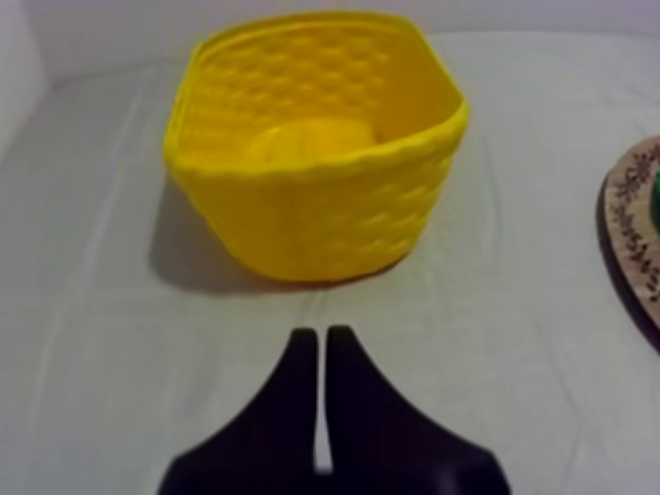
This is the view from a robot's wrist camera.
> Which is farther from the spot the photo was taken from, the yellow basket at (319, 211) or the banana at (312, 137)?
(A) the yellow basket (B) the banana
B
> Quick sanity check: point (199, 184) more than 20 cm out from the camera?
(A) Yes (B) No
A
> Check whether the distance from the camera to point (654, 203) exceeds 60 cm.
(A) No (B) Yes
A
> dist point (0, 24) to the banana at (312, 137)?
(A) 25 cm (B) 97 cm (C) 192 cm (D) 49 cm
D
